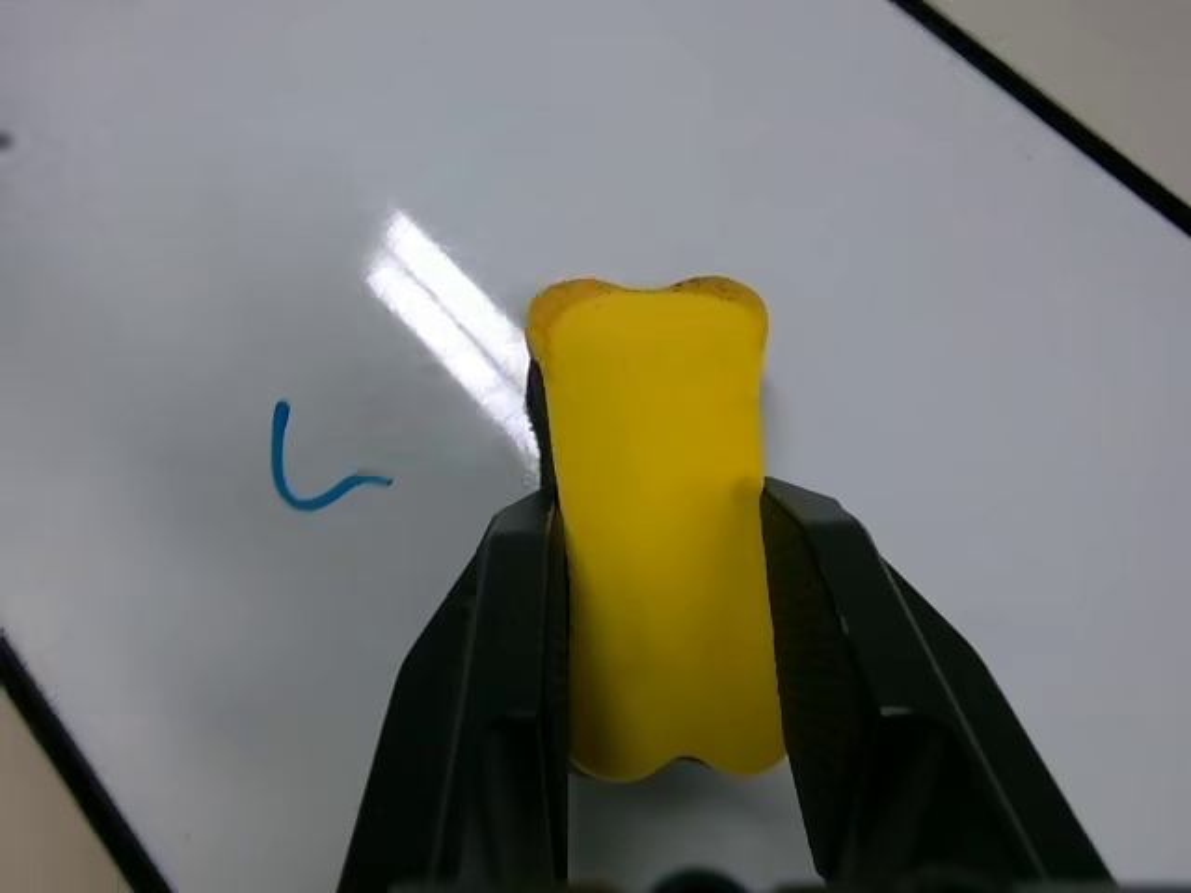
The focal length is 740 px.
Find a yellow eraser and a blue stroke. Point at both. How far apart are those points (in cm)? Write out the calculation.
Yellow eraser: pixel (652, 373), depth ≈ 10.2 cm
Blue stroke: pixel (348, 482), depth ≈ 12.3 cm
Difference across the image ≈ 5.1 cm
Depth difference = 12.3 − 10.2 = 2.1 cm
Total distance = √(difference across the image² + depth difference²) = √(5.1² + 2.1²) = 5.5 cm
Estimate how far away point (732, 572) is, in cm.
9.3
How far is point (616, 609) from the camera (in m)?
0.090
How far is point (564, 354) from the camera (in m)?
0.101
